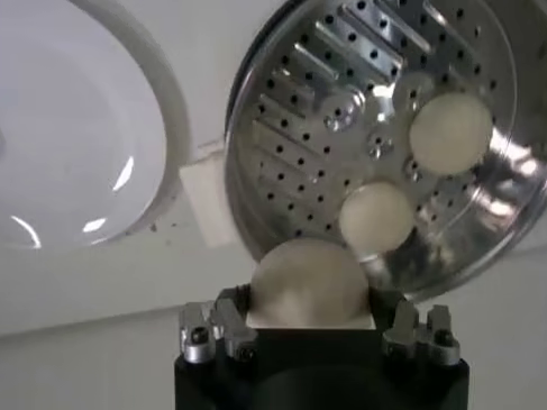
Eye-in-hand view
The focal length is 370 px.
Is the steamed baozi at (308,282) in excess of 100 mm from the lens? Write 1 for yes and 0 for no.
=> 1
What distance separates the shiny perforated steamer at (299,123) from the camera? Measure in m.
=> 0.338 m.
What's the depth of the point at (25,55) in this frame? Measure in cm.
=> 41.1 cm.
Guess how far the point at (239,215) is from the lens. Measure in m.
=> 0.303 m.
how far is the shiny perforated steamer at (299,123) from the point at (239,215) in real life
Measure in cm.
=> 10.4 cm.
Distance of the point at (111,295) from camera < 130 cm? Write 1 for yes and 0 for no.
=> 1
